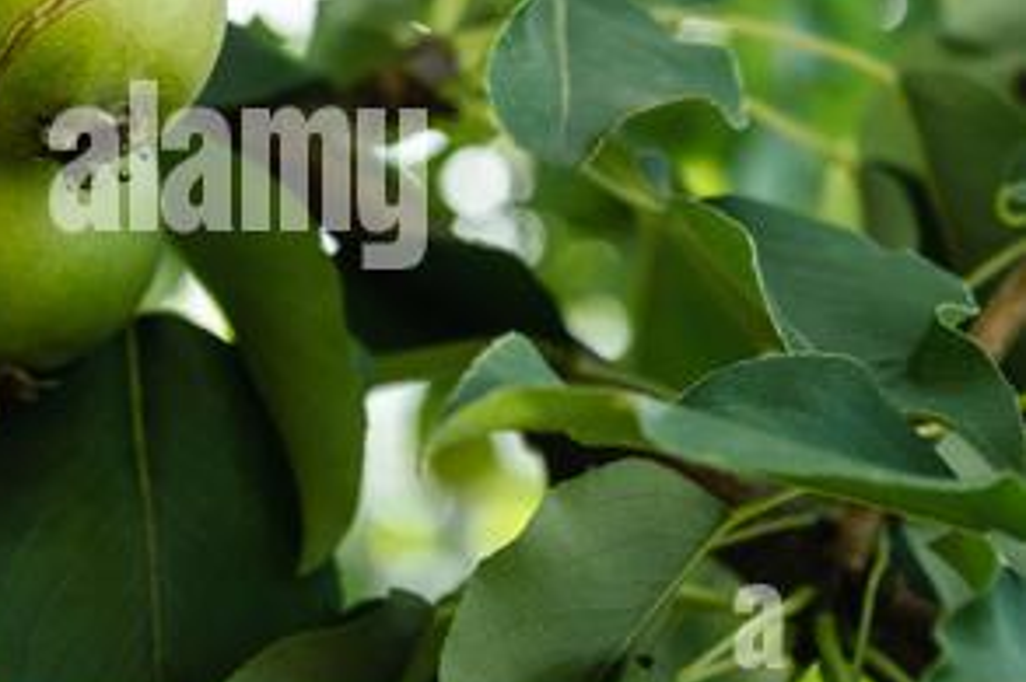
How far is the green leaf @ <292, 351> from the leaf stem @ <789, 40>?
16.5 centimeters

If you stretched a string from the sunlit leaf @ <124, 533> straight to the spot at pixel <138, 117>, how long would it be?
11.2 centimeters

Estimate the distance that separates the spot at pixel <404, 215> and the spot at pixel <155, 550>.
8.0 centimeters

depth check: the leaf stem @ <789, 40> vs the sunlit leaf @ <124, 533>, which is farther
the leaf stem

